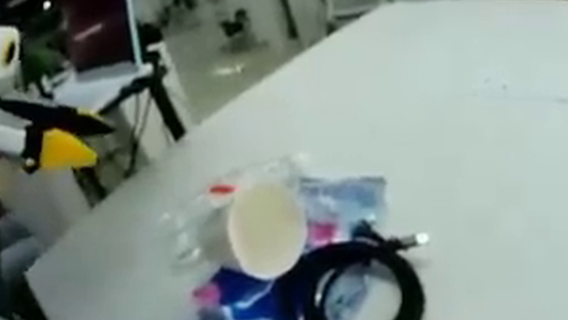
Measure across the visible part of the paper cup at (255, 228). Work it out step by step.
True size: about 6.9 cm
Opposite edges: (242, 270), (271, 183)
Size in pixels = sqrt((271 - 242)^2 + (270 - 183)^2) = 92 px
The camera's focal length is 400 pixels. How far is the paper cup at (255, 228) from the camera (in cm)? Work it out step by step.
Depth = focal length * true size / size in pixels = 400 * 6.9 / 92 = 30.0 cm
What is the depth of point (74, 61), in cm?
73.2
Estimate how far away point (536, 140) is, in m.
0.409
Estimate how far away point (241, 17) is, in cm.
407.2
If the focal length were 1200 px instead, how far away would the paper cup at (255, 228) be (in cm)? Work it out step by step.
Depth = focal length * true size / size in pixels = 1200 * 6.9 / 92 = 90.0 cm
